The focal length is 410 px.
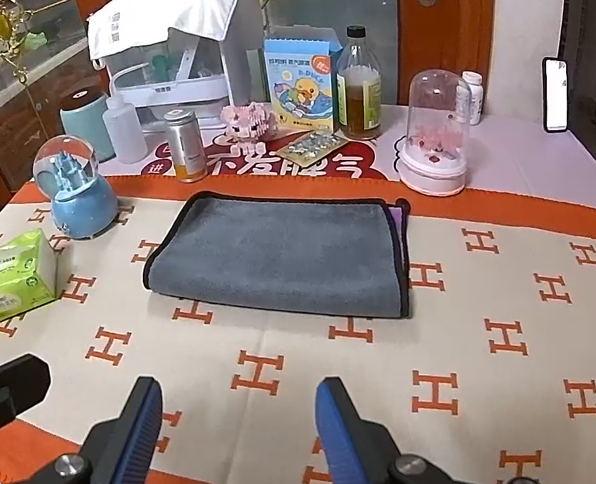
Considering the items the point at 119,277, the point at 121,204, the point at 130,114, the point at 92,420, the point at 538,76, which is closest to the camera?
the point at 92,420

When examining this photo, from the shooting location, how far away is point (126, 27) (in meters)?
0.612

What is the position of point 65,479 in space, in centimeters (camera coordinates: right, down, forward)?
(-4.6, 4.8, 6.3)

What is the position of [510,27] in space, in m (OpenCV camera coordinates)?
(0.441, -0.436, 0.658)

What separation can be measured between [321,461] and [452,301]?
228mm

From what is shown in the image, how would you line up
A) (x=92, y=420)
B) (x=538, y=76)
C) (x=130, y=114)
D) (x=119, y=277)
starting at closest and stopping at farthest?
(x=92, y=420)
(x=119, y=277)
(x=130, y=114)
(x=538, y=76)

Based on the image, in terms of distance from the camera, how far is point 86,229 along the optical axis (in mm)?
529

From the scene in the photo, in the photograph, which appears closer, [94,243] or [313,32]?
[94,243]

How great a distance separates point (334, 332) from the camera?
1.348 feet

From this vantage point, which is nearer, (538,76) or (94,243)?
(94,243)

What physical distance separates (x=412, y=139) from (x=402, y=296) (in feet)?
0.869

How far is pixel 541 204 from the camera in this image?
556 millimetres

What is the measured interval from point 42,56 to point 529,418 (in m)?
1.260

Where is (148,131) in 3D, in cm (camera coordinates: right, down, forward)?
(-30.4, -23.8, 78.7)

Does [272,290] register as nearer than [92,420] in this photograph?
No

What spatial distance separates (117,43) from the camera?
24.51 inches

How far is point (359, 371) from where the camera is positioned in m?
0.376

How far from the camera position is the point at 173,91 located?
2.285ft

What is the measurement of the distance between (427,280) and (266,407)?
9.21 inches

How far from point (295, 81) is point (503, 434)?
2.018 feet

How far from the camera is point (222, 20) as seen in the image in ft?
1.962

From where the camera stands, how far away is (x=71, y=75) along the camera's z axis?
0.930m

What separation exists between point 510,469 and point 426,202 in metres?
0.373
